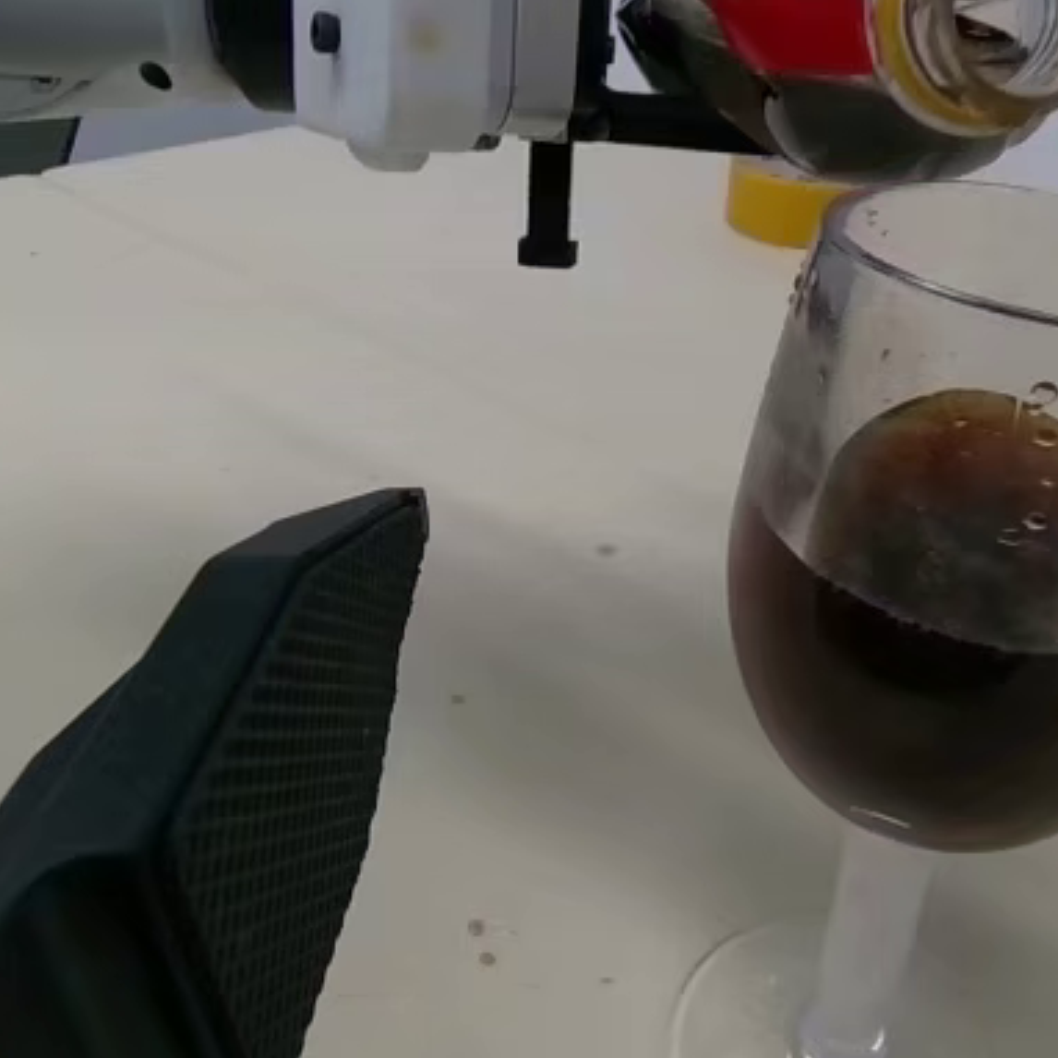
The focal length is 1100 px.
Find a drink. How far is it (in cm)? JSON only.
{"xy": [981, 724], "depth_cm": 14.5}
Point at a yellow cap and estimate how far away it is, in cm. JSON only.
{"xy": [760, 217], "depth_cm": 62.7}
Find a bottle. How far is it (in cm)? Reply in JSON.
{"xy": [890, 4], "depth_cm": 14.9}
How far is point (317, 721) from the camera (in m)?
0.07
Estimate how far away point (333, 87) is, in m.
0.18
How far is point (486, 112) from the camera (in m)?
0.17
